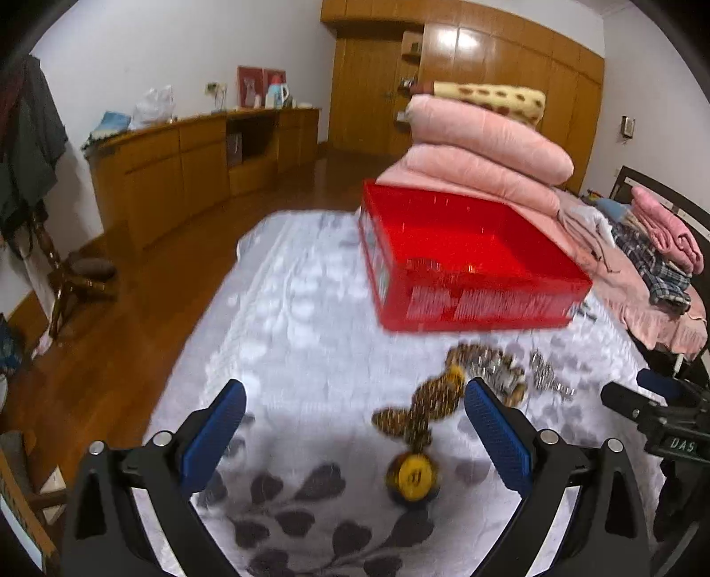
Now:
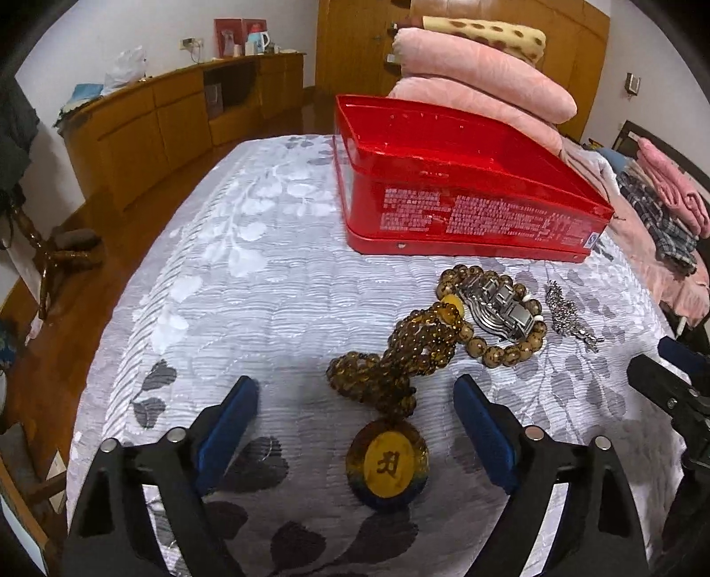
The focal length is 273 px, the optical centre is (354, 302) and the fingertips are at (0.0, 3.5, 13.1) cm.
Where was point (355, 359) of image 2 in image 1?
[390, 410]
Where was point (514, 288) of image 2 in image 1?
[504, 356]
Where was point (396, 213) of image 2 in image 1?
[418, 305]
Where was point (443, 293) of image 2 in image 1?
[450, 363]
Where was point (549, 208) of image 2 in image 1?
[534, 292]
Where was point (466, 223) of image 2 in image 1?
[469, 308]
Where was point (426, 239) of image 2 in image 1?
[439, 321]
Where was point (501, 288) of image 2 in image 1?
[493, 358]
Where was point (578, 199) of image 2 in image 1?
[560, 279]
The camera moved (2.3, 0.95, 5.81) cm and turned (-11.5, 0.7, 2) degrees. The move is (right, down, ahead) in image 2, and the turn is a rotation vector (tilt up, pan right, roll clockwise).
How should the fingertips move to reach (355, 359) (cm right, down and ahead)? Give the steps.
Match in image 1: (390, 410)
Lens distortion: too large to triangulate
Depth by eye: about 11.5 cm
Right of the camera = (x - centre x) * depth / focal length = (355 - 354) * 11.5 / 273 = 0.0 cm
Down from the camera = (y - centre y) * depth / focal length = (359 - 302) * 11.5 / 273 = 2.4 cm
Offset = (right, down, depth) - fingertips = (0.0, 2.4, 11.5) - (0.0, 3.5, 13.1) = (0.0, -1.1, -1.6) cm
Is that point where the fingertips would close? maybe
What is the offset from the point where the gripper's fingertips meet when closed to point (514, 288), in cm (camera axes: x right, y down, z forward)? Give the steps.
Match in image 1: (504, 356)
Lens distortion: too large to triangulate
Depth by eye: about 15.9 cm
Right of the camera: about 10.6 cm
Down from the camera: about -0.9 cm
Offset = (right, down, depth) - fingertips = (10.6, -0.9, 15.9) - (0.0, 3.5, 13.1) = (10.6, -4.4, 2.8) cm
Is that point where the fingertips would close? no
